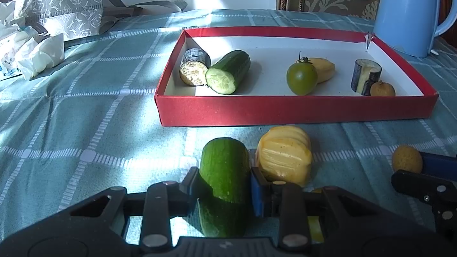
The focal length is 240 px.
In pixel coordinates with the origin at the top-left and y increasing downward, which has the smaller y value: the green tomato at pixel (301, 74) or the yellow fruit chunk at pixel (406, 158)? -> The green tomato
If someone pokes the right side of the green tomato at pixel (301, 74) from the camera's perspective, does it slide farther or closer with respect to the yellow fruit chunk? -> Farther
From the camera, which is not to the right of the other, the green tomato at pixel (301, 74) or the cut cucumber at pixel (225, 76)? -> The cut cucumber
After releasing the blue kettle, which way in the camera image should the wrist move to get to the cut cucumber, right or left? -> Left
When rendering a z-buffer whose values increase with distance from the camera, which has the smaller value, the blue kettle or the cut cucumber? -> The cut cucumber
